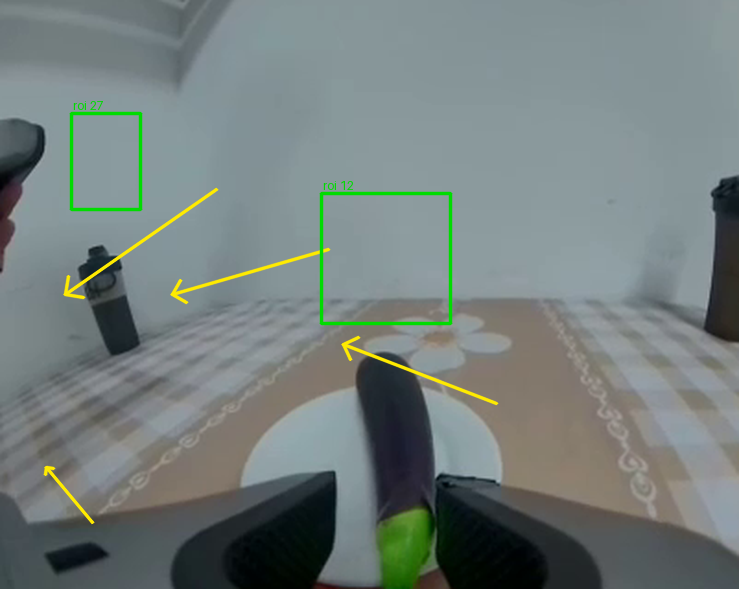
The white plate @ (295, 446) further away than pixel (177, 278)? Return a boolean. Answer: False
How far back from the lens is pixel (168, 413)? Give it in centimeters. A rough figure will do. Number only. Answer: 24
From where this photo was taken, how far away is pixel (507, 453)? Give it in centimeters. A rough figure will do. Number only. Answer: 15
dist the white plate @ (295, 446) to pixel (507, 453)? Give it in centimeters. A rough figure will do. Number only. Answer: 15
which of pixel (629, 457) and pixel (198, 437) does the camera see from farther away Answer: pixel (198, 437)
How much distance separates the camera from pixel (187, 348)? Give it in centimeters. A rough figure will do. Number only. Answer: 43
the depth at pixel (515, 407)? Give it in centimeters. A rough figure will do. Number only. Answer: 19
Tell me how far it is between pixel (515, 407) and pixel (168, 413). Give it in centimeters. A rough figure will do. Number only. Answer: 34
